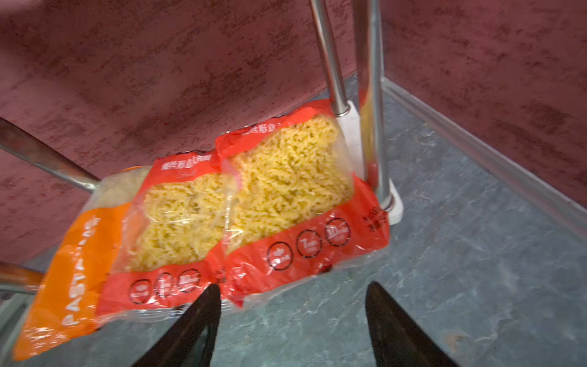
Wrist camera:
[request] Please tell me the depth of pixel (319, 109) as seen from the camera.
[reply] approximately 23 cm
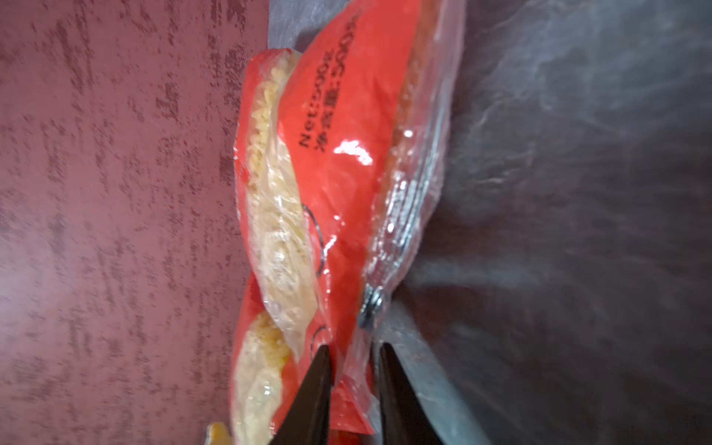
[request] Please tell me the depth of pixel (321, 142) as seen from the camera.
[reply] approximately 8 cm
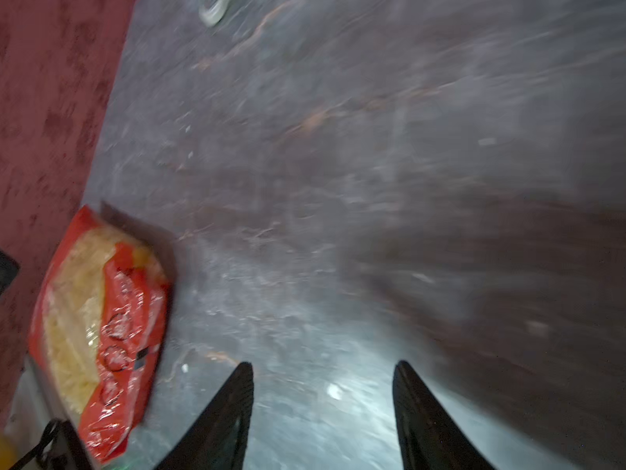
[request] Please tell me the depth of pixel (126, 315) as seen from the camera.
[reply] approximately 22 cm
